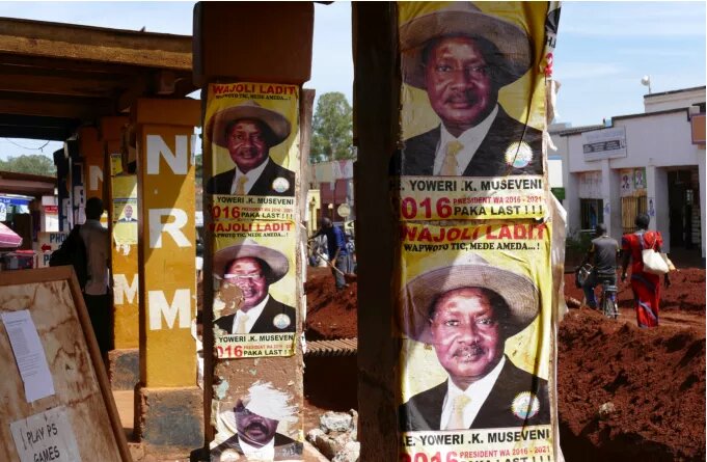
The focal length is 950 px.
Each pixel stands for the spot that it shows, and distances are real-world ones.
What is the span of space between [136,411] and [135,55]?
3.07 metres

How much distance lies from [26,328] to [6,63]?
4578 millimetres

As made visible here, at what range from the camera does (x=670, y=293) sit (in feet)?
71.4

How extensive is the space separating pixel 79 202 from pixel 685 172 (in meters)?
24.2

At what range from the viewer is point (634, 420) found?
320 inches

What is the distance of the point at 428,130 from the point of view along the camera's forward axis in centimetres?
354

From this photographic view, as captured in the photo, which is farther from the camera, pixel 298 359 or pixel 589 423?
pixel 589 423

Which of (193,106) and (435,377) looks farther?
(193,106)

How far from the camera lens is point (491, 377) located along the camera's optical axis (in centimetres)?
359

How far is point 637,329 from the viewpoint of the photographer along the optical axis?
991cm

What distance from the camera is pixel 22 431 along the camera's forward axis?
3633 millimetres

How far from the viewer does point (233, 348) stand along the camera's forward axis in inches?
255

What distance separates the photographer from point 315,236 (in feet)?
90.7

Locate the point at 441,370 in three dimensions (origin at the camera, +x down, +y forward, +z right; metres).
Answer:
(0.52, 3.54, 0.33)

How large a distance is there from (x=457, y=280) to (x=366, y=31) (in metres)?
1.14

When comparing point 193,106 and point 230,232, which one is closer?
point 230,232

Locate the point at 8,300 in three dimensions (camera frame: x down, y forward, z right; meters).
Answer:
(0.28, 3.79, -1.38)

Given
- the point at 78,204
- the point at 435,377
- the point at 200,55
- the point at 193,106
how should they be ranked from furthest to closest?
the point at 78,204, the point at 193,106, the point at 200,55, the point at 435,377

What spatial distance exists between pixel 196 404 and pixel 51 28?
3340 mm

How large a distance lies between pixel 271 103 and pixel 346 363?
638 centimetres

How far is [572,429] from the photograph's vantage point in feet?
28.6

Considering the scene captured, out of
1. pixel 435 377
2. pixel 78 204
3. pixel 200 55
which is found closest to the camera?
pixel 435 377

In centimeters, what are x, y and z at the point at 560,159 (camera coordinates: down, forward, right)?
(-288, 3806, 830)
